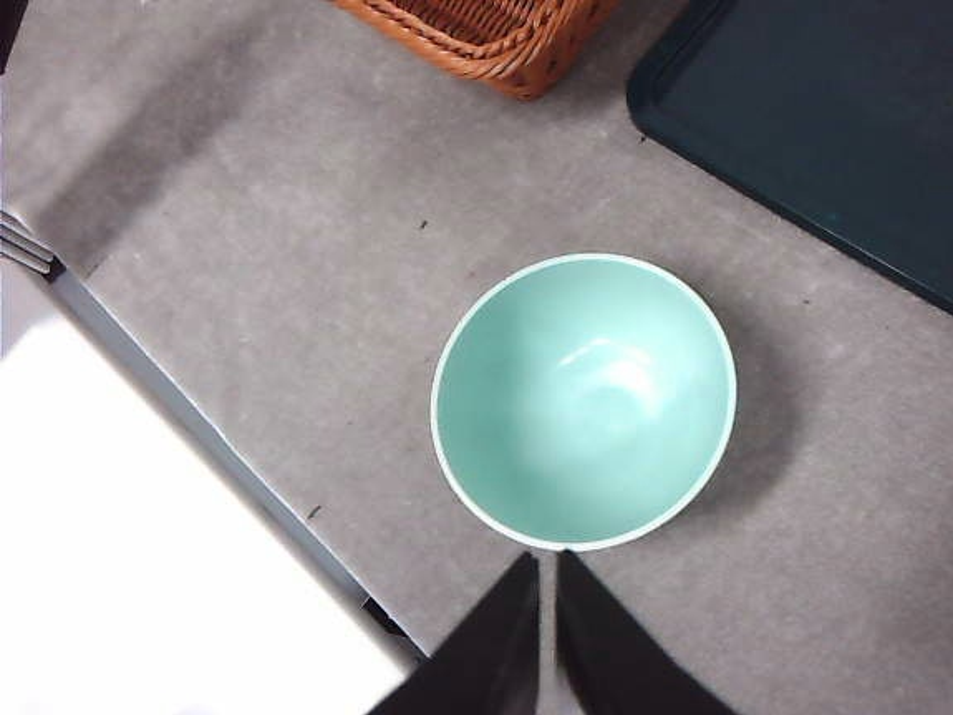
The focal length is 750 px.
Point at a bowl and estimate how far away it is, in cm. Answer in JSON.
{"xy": [582, 402], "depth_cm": 34.4}
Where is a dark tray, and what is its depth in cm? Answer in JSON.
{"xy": [895, 151], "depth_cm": 33.8}
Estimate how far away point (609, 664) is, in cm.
8.5
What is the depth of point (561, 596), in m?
0.10
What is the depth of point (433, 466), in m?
0.35
